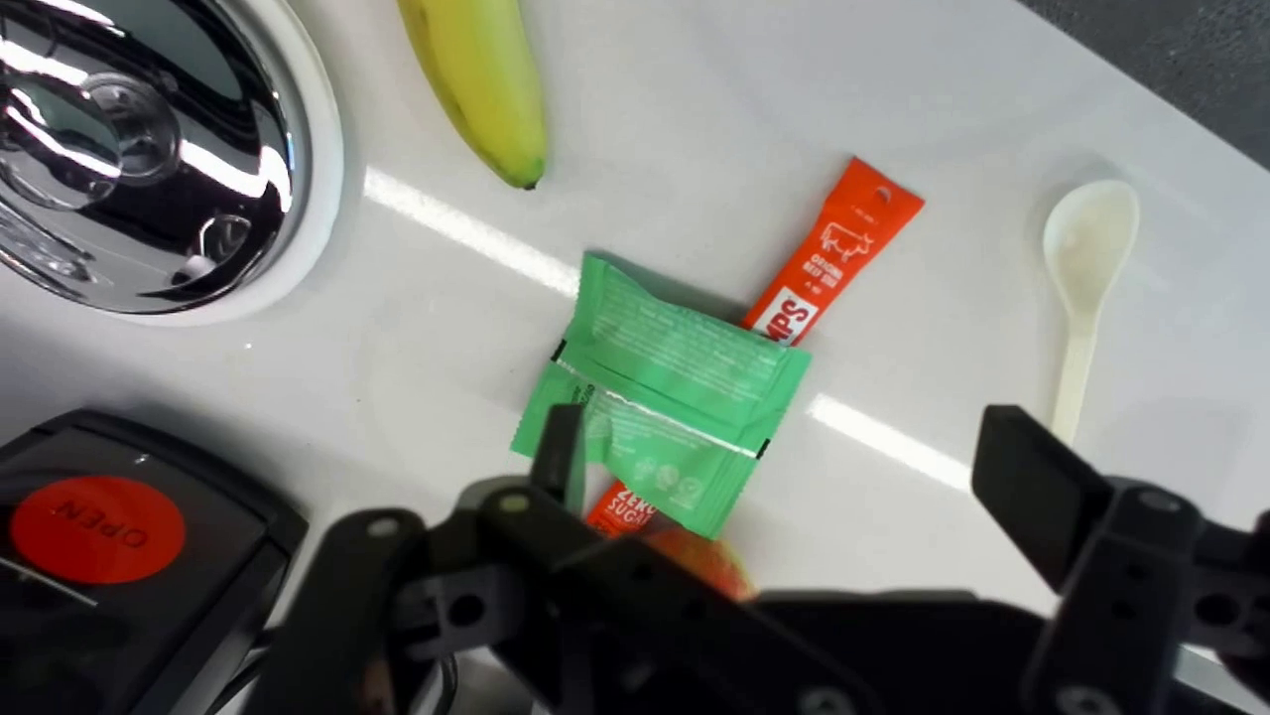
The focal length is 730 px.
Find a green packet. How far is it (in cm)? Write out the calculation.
Position in the image: (681, 380)
Edges: (555, 353), (764, 449)
Span in pixels = √((764 - 555)² + (449 - 353)²) = 230 px
True span ≈ 9.5 cm
Depth = focal length · true span / span in pixels = 730 · 9.5 / 230 = 30.2 cm
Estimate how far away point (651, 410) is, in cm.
28.7
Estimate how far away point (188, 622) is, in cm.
25.1
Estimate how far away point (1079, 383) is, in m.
0.315
